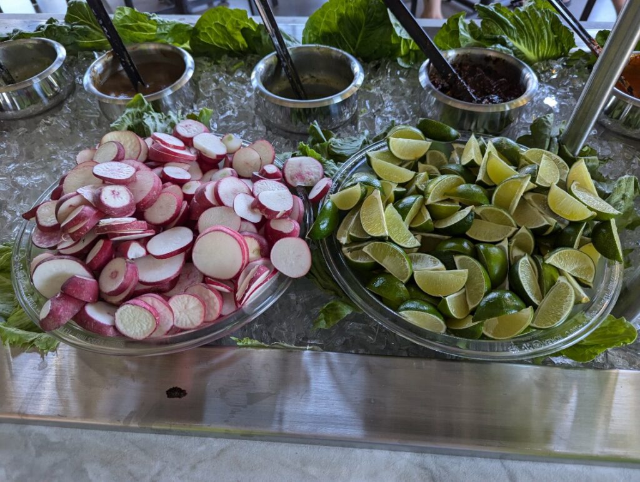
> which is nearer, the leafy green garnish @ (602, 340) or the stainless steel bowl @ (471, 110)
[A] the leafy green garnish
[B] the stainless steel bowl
[A] the leafy green garnish
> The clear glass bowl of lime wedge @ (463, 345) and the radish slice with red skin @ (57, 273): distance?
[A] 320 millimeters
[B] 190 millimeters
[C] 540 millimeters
[A] 320 millimeters
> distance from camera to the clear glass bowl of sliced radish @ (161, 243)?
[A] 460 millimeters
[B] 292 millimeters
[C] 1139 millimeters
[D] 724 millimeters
[A] 460 millimeters
